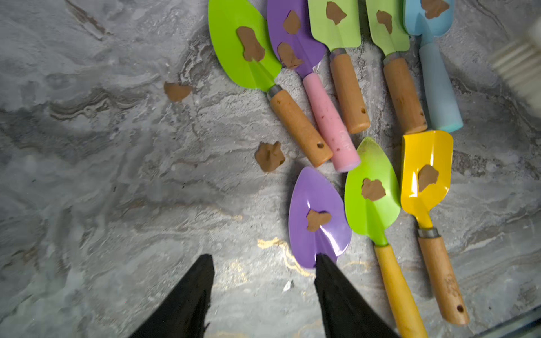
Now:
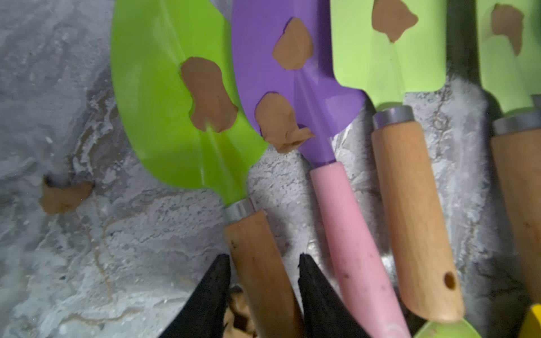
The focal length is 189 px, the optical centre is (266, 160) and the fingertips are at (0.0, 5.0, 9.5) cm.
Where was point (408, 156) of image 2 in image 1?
[345, 67]
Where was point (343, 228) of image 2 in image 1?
[319, 97]
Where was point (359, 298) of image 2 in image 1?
[328, 122]
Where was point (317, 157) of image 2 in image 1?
[305, 71]
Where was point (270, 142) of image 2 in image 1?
[284, 63]
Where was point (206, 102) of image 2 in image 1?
[249, 48]
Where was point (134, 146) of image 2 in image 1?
[221, 63]
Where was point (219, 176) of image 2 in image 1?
[262, 78]
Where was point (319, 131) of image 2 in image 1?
[305, 61]
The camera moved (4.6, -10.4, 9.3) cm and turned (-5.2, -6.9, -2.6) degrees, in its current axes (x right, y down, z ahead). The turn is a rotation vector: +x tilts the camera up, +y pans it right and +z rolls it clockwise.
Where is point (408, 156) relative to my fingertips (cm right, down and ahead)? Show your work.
Match in image 1: (345, 67)
Lens distortion: small, but non-square pixels can throw off triangulation
Estimated depth ≈ 8.8 cm
Right of the camera = (x - centre x) * depth / focal length = (408 - 266) * 8.8 / 189 = 6.6 cm
Down from the camera = (y - centre y) * depth / focal length = (156 - 160) * 8.8 / 189 = -0.2 cm
From the fingertips = (right, down, depth) - fingertips = (6.6, -0.2, 8.8) - (0.0, 5.0, 9.5) = (6.6, -5.2, -0.7) cm
If I closed now, would that point be between the fingertips? no
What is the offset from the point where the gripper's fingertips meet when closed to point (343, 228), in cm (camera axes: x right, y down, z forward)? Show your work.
Match in image 1: (319, 97)
Lens distortion: small, but non-square pixels can throw off triangulation
Estimated depth ≈ 8.9 cm
Right of the camera ≈ 3.7 cm
Down from the camera ≈ 3.0 cm
From the fingertips = (right, down, depth) - fingertips = (3.7, 3.0, 8.9) - (0.0, 5.0, 9.5) = (3.7, -2.0, -0.6) cm
If I closed now, would that point be between the fingertips? no
